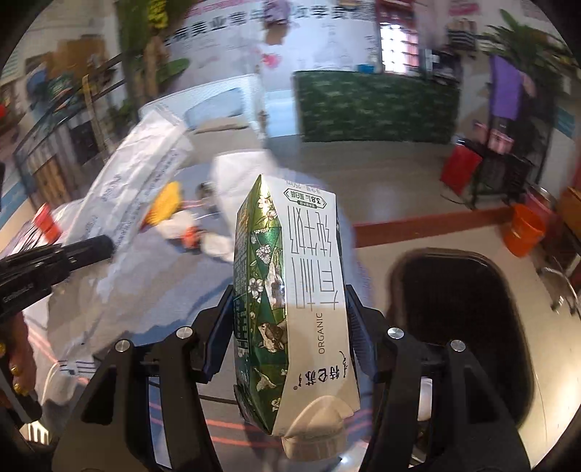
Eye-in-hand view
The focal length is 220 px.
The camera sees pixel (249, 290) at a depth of 0.086 m.
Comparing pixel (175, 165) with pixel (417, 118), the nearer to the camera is pixel (175, 165).
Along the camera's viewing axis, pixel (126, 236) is 0.142 m out.
